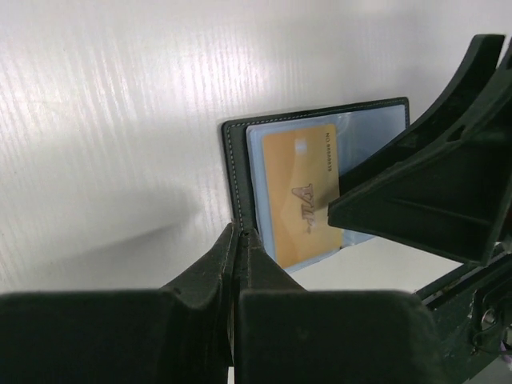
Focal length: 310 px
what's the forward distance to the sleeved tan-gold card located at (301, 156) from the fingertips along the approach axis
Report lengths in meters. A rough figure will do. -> Looks like 0.06m.
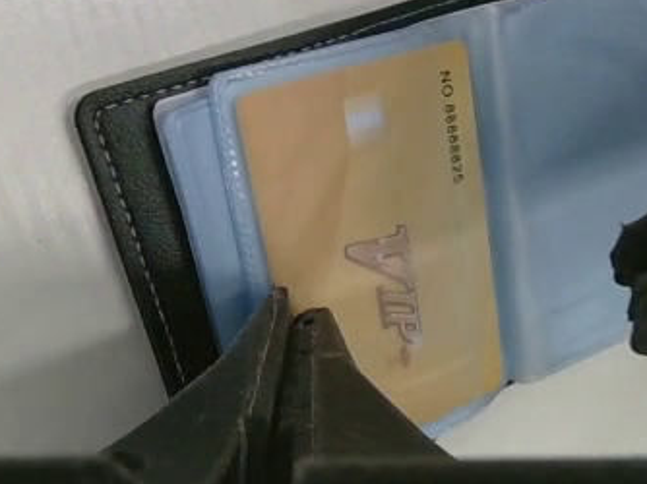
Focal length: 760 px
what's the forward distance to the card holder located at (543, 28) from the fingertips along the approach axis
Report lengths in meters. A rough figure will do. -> Looks like 0.07m.
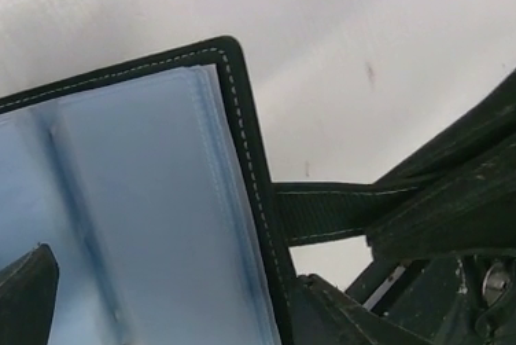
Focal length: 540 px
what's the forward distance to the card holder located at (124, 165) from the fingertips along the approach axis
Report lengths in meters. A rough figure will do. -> Looks like 0.04m.
